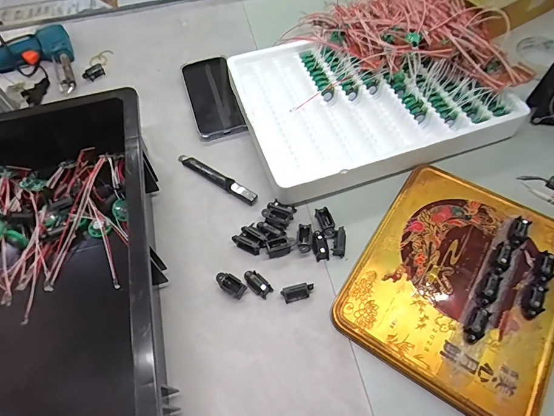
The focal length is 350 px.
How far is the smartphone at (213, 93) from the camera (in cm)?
54.0
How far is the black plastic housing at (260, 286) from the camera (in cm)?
38.1
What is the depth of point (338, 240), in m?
0.397
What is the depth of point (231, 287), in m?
0.376
